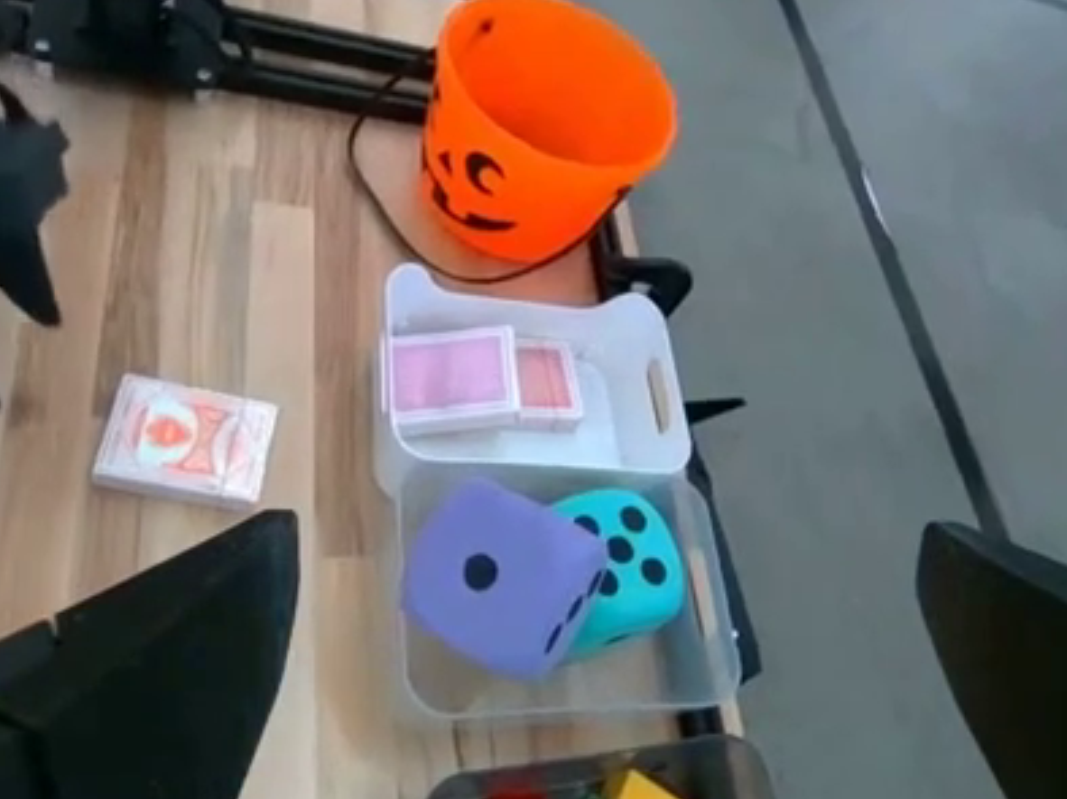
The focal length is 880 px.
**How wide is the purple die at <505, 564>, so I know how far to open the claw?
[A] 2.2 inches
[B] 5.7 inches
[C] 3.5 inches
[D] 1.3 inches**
[C]

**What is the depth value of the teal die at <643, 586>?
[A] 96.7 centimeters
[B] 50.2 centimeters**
[B]

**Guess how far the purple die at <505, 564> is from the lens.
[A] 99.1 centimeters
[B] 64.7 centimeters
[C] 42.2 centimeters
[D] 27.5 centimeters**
[C]

